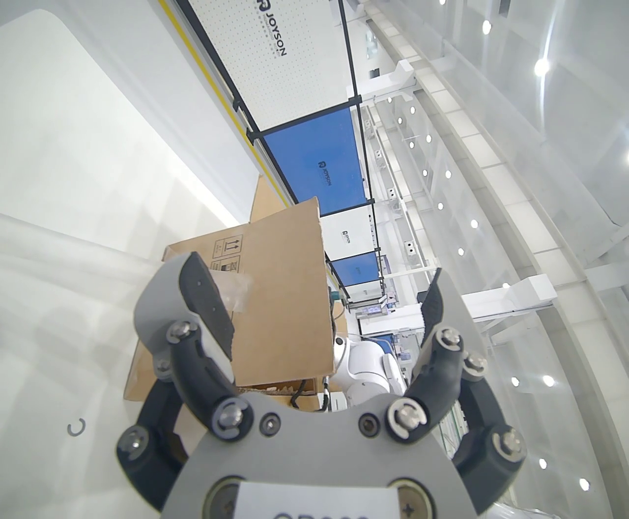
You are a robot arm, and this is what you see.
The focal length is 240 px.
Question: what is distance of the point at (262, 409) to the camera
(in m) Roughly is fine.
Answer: 0.06 m

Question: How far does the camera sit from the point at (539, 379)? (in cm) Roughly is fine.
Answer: 437 cm

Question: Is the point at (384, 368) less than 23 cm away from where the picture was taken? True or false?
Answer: false

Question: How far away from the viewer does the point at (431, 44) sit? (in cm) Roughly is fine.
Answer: 590 cm

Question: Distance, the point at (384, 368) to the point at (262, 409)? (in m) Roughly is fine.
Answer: 0.41 m

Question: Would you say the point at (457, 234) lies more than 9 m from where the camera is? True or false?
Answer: false

